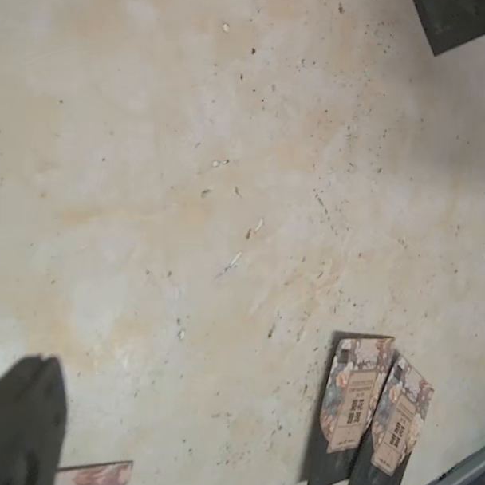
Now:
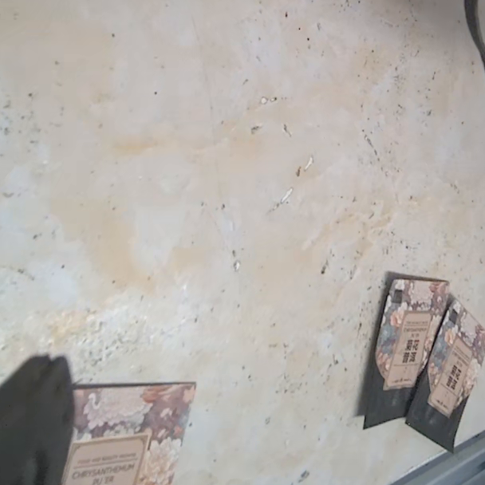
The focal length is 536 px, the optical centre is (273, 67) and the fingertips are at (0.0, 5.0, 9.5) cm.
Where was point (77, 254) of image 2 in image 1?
[11, 332]
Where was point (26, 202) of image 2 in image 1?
out of view
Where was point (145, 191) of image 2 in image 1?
[87, 262]
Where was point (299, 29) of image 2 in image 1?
[254, 91]
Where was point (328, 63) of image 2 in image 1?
[281, 124]
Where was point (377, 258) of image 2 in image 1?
[325, 318]
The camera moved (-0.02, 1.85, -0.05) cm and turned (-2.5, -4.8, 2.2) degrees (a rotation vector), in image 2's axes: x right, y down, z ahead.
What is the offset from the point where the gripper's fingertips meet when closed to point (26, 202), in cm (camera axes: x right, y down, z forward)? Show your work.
Same point in image 1: out of view, so can't triangulate
Depth ~ 20.3 cm
Right of the camera ~ -9.4 cm
Down from the camera ~ 4.8 cm
Offset = (right, down, depth) - fingertips = (-9.4, 4.8, 20.3) - (0.0, 5.0, 9.5) = (-9.4, -0.2, 10.8) cm
If I closed now, would that point be between the fingertips? no
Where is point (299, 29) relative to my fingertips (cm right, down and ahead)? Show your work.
Same point in image 1: (254, 91)
Lens distortion: small, but non-square pixels can throw off triangulation
Depth ~ 28.5 cm
Right of the camera = (x - centre x) * depth / focal length = (299 - 273) * 28.5 / 536 = 1.4 cm
Down from the camera = (y - centre y) * depth / focal length = (29 - 67) * 28.5 / 536 = -2.0 cm
Offset = (right, down, depth) - fingertips = (1.4, -2.0, 28.5) - (0.0, 5.0, 9.5) = (1.4, -7.0, 19.0) cm
If I closed now, would that point be between the fingertips? no
